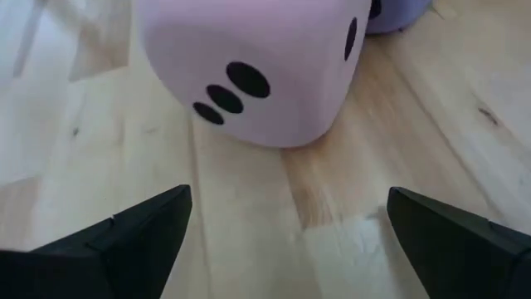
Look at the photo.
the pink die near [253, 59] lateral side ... left
